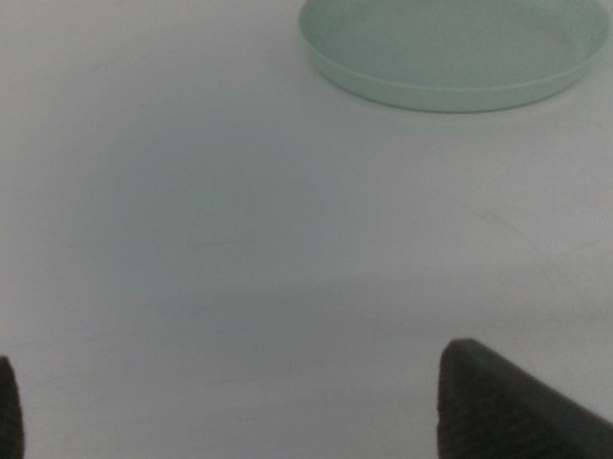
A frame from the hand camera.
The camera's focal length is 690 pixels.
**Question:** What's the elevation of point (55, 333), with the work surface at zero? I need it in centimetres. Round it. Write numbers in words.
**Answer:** Zero centimetres.

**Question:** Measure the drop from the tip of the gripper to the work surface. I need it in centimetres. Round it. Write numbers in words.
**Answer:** Eleven centimetres.

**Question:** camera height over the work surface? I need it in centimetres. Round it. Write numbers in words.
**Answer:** Twenty-one centimetres.

